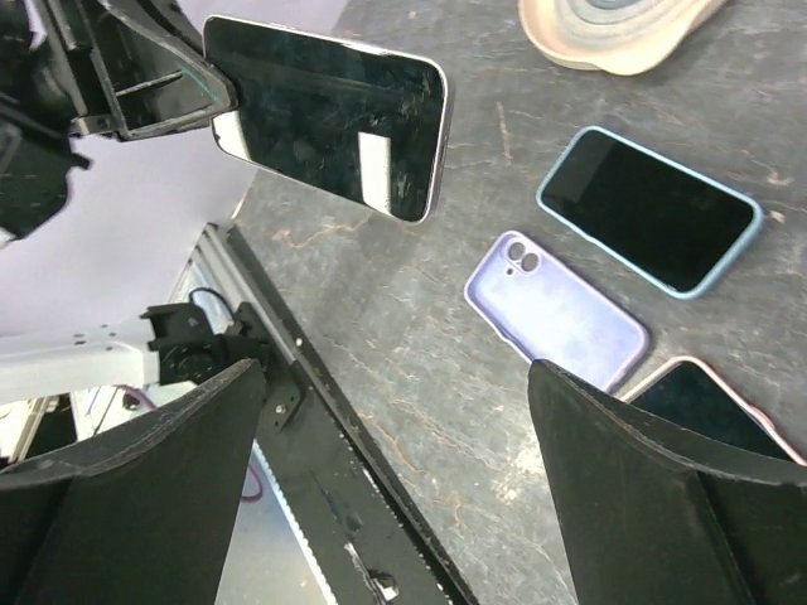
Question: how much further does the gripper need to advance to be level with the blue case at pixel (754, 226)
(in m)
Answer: 0.151 m

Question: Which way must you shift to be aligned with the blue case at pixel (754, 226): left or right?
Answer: right

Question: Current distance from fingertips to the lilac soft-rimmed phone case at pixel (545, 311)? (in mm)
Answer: 274 mm

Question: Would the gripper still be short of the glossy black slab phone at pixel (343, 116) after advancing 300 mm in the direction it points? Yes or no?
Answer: no

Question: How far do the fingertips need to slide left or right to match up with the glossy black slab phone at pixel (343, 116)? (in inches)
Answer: 0.9 in left

